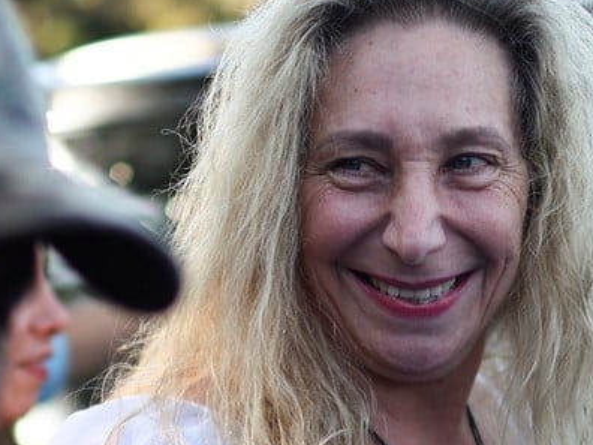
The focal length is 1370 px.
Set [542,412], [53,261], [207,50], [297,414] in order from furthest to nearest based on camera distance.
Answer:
[207,50], [53,261], [542,412], [297,414]

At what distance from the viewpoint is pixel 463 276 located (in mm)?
2177

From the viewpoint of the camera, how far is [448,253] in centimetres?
213

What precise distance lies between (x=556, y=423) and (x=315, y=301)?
0.52 m

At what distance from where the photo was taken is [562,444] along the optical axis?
7.73 feet

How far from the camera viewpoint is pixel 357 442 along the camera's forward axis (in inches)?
81.6

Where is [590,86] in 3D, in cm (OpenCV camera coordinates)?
(50, -23, 242)

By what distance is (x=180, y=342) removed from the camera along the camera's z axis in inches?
84.8

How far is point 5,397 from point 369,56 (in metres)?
0.81

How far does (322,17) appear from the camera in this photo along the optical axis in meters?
2.17

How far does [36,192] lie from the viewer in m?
0.83

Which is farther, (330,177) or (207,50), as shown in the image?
(207,50)

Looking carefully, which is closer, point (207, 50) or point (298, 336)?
point (298, 336)

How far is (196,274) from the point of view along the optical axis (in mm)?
2155

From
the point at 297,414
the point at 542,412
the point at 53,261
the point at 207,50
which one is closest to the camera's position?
the point at 297,414

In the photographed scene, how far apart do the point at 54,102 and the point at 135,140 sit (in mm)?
410

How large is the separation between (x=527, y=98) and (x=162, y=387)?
78 centimetres

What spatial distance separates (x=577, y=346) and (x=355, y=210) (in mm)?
535

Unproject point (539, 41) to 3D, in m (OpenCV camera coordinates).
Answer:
(0.40, -0.30, 2.33)

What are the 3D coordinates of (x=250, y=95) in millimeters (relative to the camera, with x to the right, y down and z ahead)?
(-72, -201, 2172)

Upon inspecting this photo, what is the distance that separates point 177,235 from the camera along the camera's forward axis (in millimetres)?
2345

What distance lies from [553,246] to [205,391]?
2.20 feet
